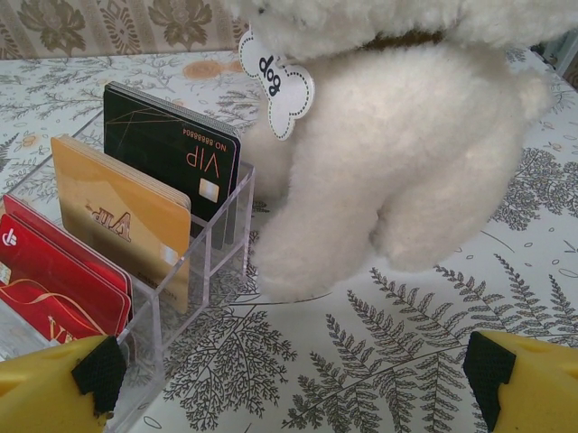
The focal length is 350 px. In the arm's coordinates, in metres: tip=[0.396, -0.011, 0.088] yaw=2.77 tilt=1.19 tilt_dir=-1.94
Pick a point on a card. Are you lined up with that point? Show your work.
Card: pixel (190, 151)
Going straight down, the gripper lands at: (299, 419)
Error right in the picture ≈ -0.045 m
Error up in the picture ≈ 0.092 m
Picture right, in the arm's axes = (cos(yaw), sin(yaw)) = (cos(2.77), sin(2.77)) = (-0.932, 0.363)
Picture up, in the arm's axes = (-sin(yaw), cos(yaw)) = (-0.363, -0.932)
Move = error right * picture right + error up * picture up = -0.045 * (-0.932, 0.363) + 0.092 * (-0.363, -0.932) = (0.009, -0.102) m
Goal = tip + move = (0.396, -0.011) + (0.009, -0.102) = (0.405, -0.113) m
Distance to move = sqrt(0.009^2 + (-0.102)^2) = 0.102 m
Lined up (within 0.02 m)? 0.102 >= 0.02, so no
